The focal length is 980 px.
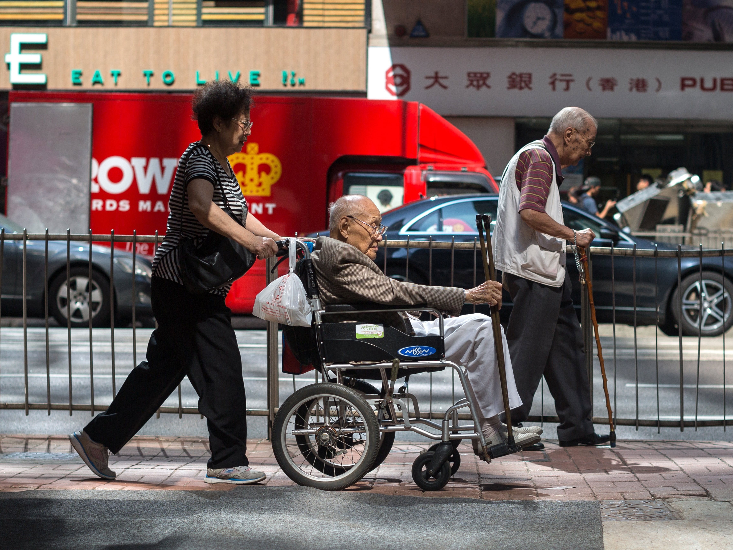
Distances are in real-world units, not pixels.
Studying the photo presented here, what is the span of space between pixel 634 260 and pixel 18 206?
1001 centimetres

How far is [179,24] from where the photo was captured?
19.3m

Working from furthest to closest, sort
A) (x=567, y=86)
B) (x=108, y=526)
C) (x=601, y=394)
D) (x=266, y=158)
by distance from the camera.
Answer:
(x=567, y=86), (x=266, y=158), (x=601, y=394), (x=108, y=526)

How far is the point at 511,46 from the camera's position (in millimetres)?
19056

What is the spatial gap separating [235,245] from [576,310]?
19.9 feet

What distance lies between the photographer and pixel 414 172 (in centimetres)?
1268

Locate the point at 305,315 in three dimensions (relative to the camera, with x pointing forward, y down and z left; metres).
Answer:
(4.42, 0.18, 0.27)

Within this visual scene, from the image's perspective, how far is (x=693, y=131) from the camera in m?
19.3

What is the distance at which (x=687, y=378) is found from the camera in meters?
8.59

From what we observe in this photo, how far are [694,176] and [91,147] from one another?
33.3 ft

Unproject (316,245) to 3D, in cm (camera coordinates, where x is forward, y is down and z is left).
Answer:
(452, -14, 23)

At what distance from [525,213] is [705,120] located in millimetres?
15410

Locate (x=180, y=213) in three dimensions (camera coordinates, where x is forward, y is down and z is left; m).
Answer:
(4.50, -0.28, 0.85)

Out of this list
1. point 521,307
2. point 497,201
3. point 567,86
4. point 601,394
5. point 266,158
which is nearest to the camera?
point 521,307

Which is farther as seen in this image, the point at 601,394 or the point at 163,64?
the point at 163,64

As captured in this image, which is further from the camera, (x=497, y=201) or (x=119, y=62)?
(x=119, y=62)

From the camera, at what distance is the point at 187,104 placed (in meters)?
13.2

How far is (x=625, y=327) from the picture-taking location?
12400mm

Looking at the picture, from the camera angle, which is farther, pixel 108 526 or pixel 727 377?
pixel 727 377

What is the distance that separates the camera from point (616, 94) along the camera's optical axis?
19074 millimetres

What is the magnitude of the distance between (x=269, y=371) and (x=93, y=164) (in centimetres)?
856

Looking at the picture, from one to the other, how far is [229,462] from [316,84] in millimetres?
15296

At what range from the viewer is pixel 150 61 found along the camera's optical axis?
19.2 m
